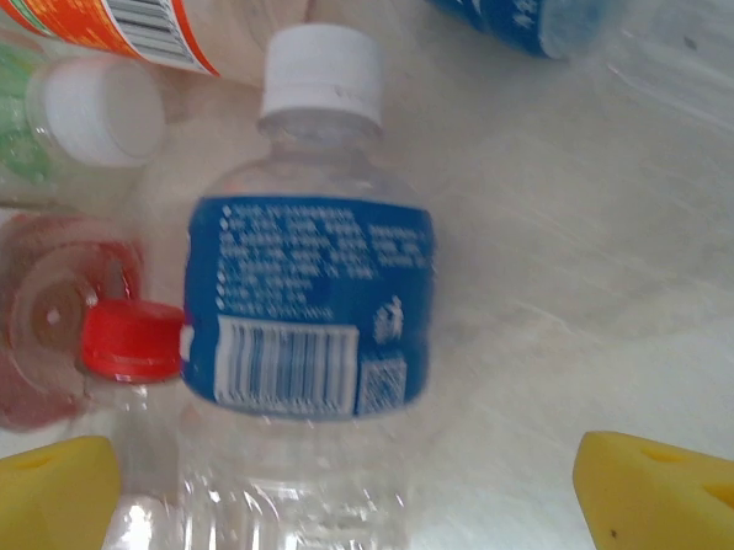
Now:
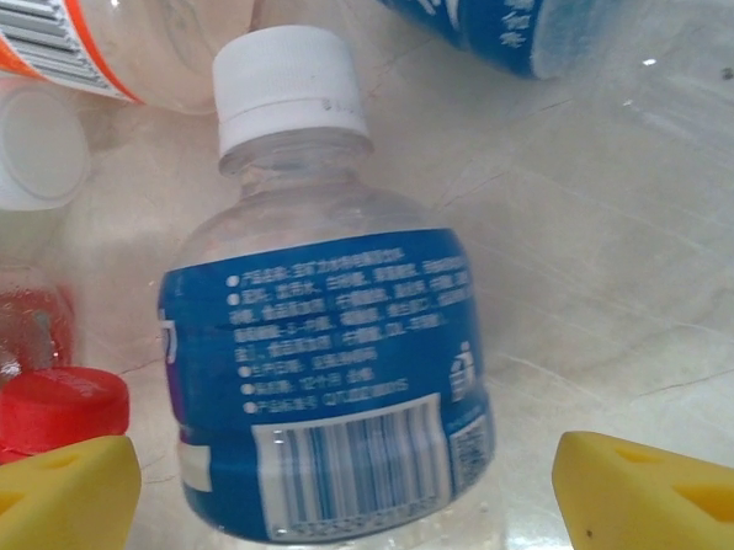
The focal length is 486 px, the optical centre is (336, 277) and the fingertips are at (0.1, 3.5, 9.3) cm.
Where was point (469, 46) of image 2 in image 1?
[490, 29]
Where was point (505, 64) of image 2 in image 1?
[519, 43]
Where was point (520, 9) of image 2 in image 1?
out of view
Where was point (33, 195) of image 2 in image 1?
[124, 152]
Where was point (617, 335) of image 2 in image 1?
[616, 285]
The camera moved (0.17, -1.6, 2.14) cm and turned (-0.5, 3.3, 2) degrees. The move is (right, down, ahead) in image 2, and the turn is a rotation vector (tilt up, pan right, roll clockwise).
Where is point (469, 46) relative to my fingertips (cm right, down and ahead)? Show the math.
Match in image 1: (490, 29)
Lens distortion: small
Corrected for the turn = (490, 29) rotated by (0.5, -3.3, -2) degrees = (452, 23)
Parallax in y = 23 - 46 = -23 px
Pixels from centre = 23 - 277 = -254 px
Depth = (focal length × move down - pixels from centre × move ahead) / parallax = (486 × (-1.6) - (-254) × 2.14) / (-23) = (-777.6 - (-543.56)) / (-23) = -234.04 / (-23) = 10.2 cm
Right of the camera = (x - centre x) × depth / focal length = (469 - 336) × 10.2 / 486 = 2.8 cm
Down from the camera = (y - centre y) × depth / focal length = (46 - 277) × 10.2 / 486 = -4.8 cm
Offset = (right, down, depth) - fingertips = (2.8, -4.8, 10.2) - (0.1, 3.5, 9.3) = (2.7, -8.3, 0.9) cm
Is that point where the fingertips would close? no
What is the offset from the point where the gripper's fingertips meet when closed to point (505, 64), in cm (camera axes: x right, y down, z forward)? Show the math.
Match in image 1: (519, 43)
Lens distortion: small
Corrected for the turn = (519, 43) rotated by (0.5, -3.3, -2) degrees = (480, 37)
Parallax in y = 37 - 64 = -27 px
Pixels from centre = 37 - 277 = -240 px
Depth = (focal length × move down - pixels from centre × move ahead) / parallax = (486 × (-1.6) - (-240) × 2.14) / (-27) = (-777.6 - (-513.6)) / (-27) = -264 / (-27) = 9.8 cm
Right of the camera = (x - centre x) × depth / focal length = (505 - 336) × 9.8 / 486 = 3.4 cm
Down from the camera = (y - centre y) × depth / focal length = (64 - 277) × 9.8 / 486 = -4.3 cm
Offset = (right, down, depth) - fingertips = (3.4, -4.3, 9.8) - (0.1, 3.5, 9.3) = (3.3, -7.8, 0.5) cm
Is that point where the fingertips would close? no
